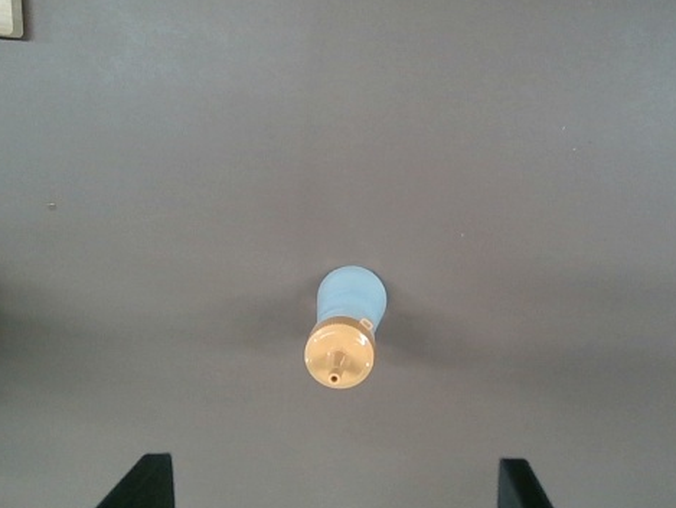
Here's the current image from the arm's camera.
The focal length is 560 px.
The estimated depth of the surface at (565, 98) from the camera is 51.6 cm.
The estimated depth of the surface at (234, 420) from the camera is 61.7 cm.
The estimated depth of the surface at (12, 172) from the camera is 57.9 cm.
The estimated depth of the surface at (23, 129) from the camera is 56.8 cm.
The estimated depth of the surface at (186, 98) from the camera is 54.8 cm.
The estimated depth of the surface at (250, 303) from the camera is 58.6 cm.
